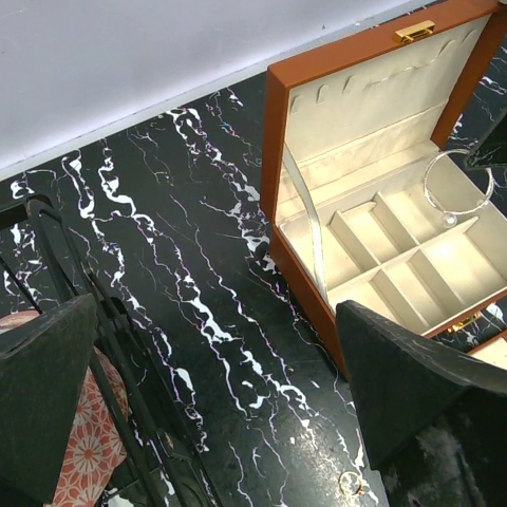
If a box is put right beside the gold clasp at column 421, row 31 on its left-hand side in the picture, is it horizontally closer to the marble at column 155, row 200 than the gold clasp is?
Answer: yes
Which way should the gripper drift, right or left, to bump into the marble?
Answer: left
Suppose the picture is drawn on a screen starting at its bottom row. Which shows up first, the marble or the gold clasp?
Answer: the marble
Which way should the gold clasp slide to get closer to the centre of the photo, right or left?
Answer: left
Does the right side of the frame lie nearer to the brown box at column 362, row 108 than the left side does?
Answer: yes
